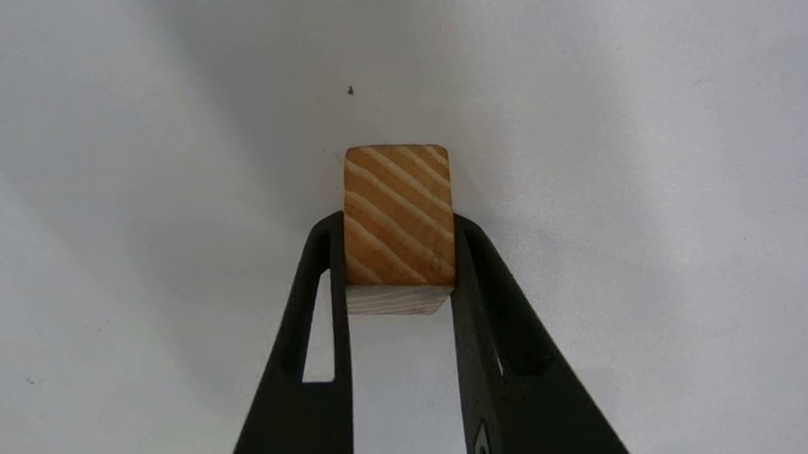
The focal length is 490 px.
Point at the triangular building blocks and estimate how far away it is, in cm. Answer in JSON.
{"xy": [397, 199], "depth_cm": 10.5}
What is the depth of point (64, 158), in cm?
11.8
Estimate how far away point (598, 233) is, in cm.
13.4
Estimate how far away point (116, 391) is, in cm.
15.1
